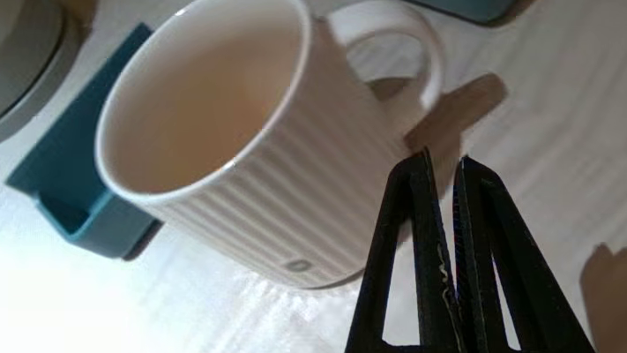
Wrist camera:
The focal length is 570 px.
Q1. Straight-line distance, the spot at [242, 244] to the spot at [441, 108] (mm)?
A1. 119

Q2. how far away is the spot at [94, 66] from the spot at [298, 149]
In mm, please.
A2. 326

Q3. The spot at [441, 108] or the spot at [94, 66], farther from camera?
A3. spot at [94, 66]

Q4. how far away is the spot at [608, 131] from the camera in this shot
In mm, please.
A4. 220

